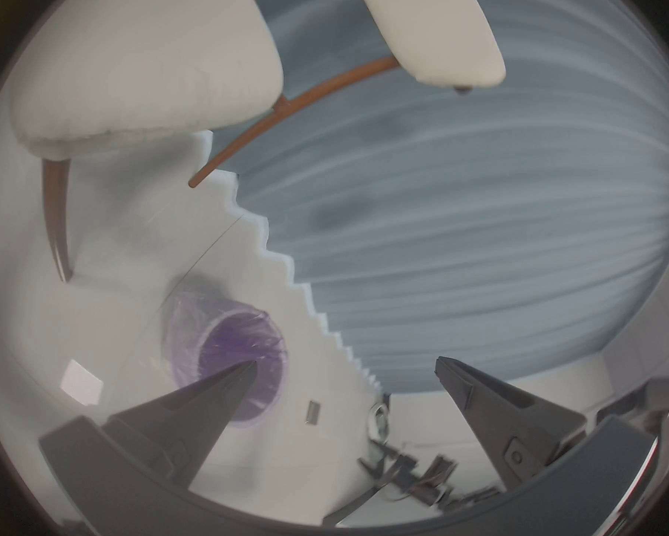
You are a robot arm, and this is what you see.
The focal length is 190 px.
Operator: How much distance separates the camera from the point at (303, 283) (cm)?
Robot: 82.3 centimeters
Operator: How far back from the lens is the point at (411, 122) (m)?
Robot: 0.378 meters
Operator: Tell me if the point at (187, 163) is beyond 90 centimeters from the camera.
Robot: No
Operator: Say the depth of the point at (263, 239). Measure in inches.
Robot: 28.0 inches
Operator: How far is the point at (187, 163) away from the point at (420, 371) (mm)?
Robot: 1767 millimeters
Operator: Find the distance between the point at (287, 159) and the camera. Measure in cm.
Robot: 50.9 centimeters
